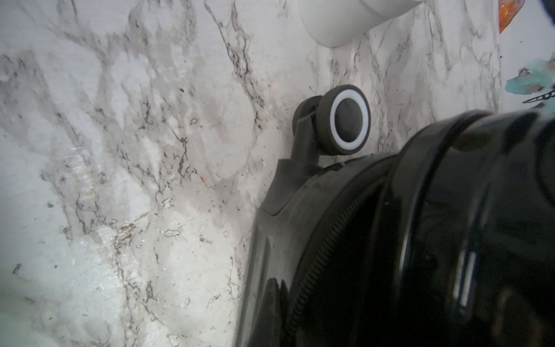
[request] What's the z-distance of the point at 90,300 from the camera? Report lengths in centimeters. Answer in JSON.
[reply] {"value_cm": 14.0}
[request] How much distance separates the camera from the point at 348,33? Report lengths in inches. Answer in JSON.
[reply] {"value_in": 7.0}
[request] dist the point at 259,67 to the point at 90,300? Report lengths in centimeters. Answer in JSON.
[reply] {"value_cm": 21.6}
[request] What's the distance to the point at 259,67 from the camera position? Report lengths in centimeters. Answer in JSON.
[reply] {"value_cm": 17.6}
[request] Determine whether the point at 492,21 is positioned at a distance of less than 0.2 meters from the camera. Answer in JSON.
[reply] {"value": false}
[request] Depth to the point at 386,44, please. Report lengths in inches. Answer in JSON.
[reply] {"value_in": 9.1}
